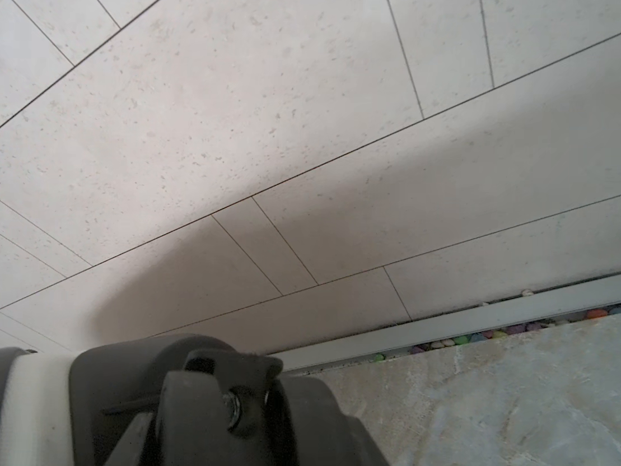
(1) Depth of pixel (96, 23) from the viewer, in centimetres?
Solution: 17.0 centimetres or so.
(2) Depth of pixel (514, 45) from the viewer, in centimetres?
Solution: It's about 20.3 centimetres away.
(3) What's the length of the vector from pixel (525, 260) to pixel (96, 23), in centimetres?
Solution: Roughly 34.3 centimetres.
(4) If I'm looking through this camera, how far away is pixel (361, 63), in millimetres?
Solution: About 202 millimetres from the camera.
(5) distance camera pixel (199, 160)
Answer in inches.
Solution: I'd say 9.4 inches.
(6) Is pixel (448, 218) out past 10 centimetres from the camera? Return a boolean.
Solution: True
